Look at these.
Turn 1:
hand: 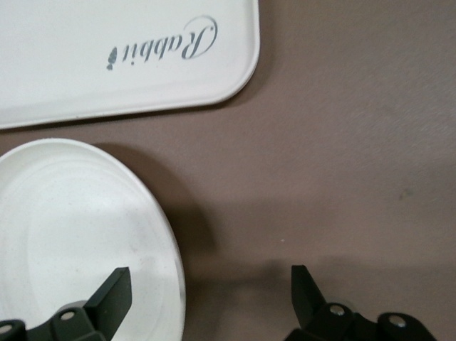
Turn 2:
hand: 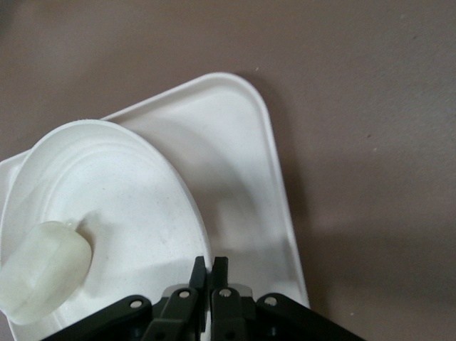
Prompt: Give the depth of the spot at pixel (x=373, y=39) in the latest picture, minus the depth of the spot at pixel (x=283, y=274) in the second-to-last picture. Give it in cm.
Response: -2.5cm

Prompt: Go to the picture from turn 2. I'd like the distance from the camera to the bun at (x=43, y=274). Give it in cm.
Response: 20.3cm

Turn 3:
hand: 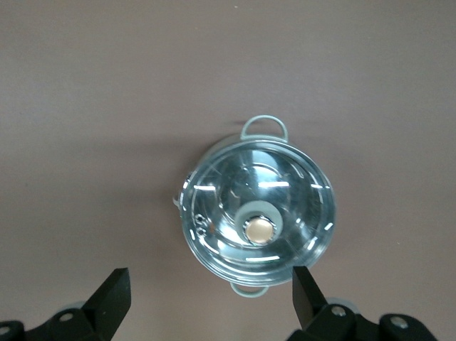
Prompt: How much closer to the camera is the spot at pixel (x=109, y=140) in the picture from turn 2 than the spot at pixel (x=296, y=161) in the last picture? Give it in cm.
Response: 24.7cm

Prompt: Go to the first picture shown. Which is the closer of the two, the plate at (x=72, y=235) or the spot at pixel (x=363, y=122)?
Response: the spot at pixel (x=363, y=122)

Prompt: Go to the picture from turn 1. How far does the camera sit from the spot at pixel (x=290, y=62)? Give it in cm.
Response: 16.9cm

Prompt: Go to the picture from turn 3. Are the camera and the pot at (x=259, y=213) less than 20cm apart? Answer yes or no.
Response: no

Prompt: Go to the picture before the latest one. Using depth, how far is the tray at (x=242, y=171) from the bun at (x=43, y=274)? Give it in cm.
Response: 16.8cm

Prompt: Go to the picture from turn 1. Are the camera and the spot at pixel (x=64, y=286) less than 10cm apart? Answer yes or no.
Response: no

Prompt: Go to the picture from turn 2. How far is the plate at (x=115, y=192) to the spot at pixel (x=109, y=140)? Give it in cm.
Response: 4.0cm

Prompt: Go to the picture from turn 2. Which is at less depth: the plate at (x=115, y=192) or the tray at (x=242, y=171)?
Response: the tray

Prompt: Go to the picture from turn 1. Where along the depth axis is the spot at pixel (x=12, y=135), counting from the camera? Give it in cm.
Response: 22.7cm

